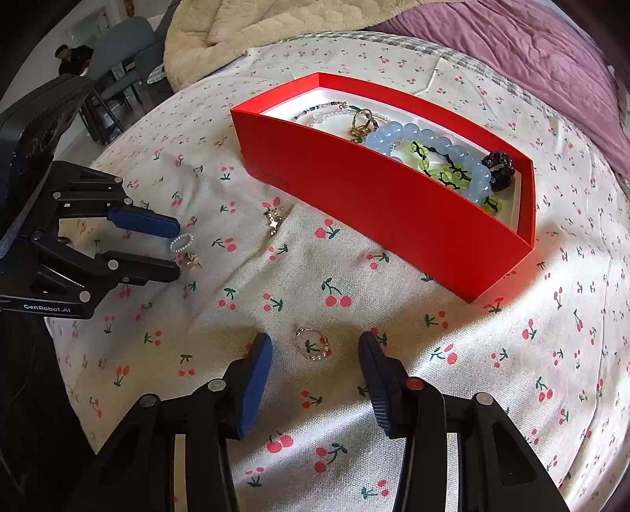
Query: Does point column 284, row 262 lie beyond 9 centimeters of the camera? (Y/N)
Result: Y
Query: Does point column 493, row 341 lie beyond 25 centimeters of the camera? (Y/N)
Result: N
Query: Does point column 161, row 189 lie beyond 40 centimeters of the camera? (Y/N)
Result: N
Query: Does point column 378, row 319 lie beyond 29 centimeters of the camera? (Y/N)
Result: N
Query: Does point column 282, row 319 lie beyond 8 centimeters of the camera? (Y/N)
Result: Y
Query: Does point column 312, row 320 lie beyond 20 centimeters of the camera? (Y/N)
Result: N
